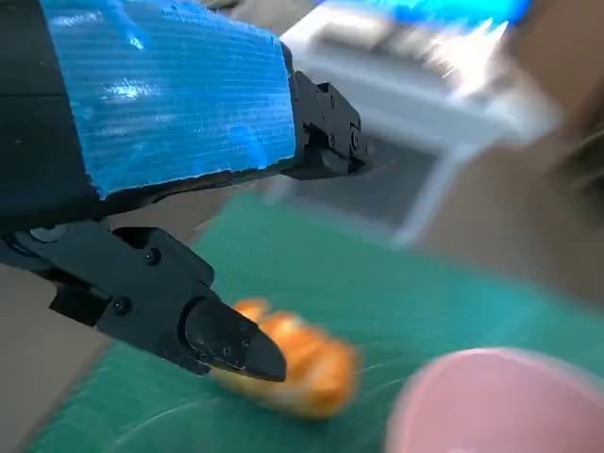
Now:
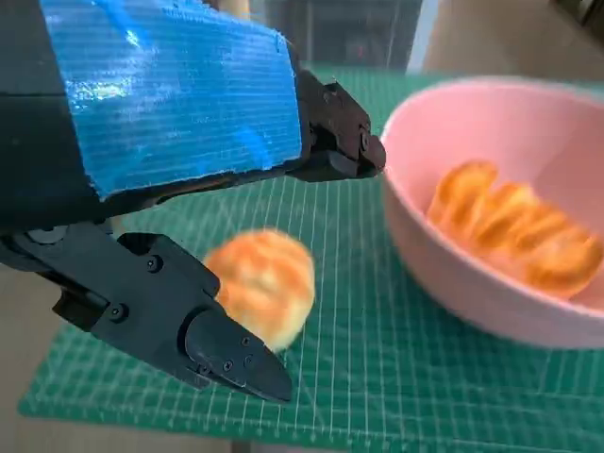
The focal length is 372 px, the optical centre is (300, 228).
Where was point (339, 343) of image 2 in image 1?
out of view
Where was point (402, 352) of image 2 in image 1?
out of view
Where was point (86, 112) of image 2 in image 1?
on the gripper
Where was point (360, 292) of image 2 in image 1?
out of view
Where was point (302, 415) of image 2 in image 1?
out of view
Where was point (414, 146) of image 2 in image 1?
[443, 400]
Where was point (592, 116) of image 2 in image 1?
out of view
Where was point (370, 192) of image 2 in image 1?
[382, 397]
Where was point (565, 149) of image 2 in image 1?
out of view
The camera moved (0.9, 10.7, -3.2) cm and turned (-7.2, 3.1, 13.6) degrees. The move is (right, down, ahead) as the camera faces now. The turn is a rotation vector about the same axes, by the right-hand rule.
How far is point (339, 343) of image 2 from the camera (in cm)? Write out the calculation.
In image 1: out of view, so can't triangulate
Estimated depth ≈ 23.1 cm
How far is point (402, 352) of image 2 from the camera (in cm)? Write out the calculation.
In image 1: out of view, so can't triangulate
Estimated depth ≈ 22.8 cm
